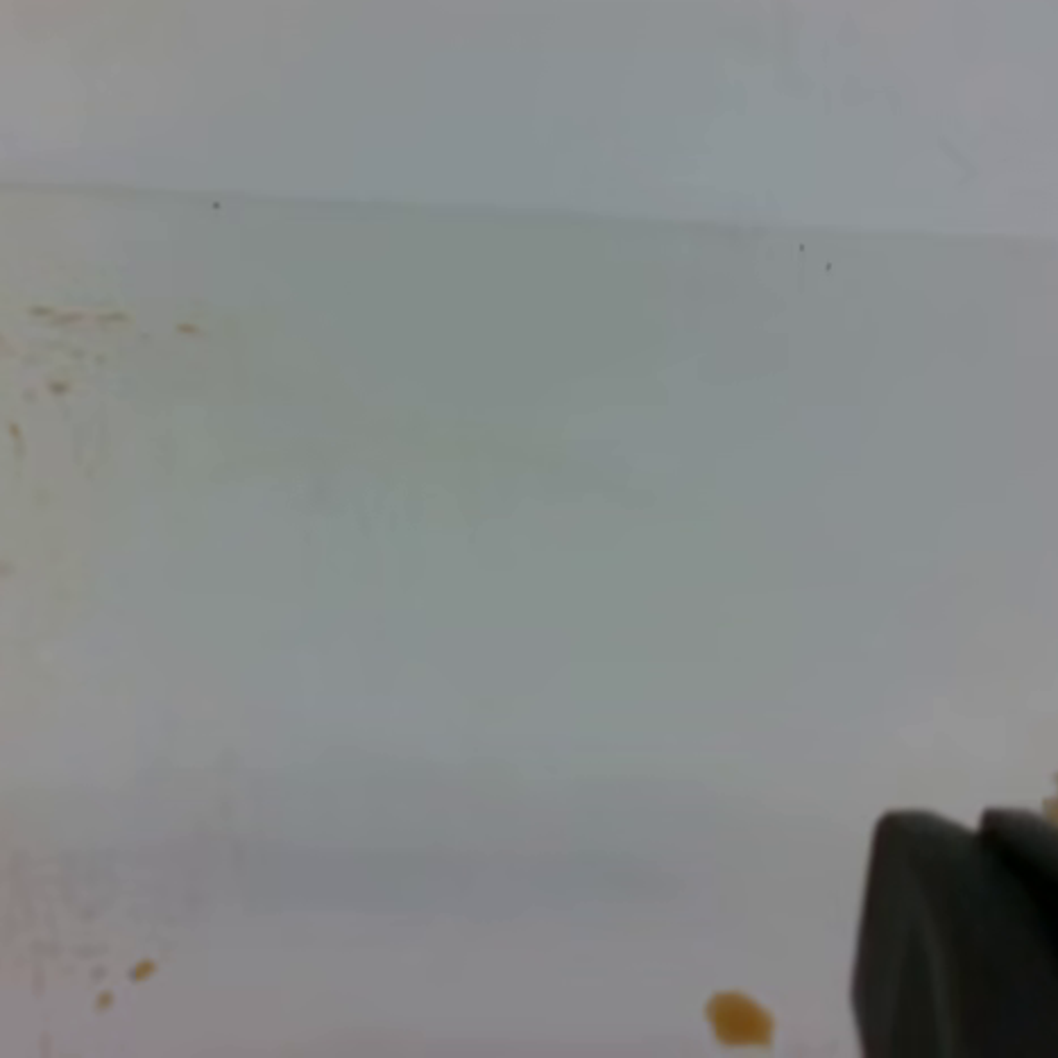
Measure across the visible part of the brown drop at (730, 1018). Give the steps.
True span ≈ 1.2 cm
Endpoints: (707, 1018), (773, 1018)
Span in the image = 773 − 707 = 66 px
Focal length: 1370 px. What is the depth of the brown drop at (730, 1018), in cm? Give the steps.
Distance = focal length × true span / span in the image = 1370 × 1.2 / 66 = 24.9 cm
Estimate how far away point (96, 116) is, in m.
0.409
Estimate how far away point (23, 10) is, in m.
0.390
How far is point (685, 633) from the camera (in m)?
0.303
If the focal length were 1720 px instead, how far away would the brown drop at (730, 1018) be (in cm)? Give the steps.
Distance = focal length × true span / span in the image = 1720 × 1.2 / 66 = 31.3 cm
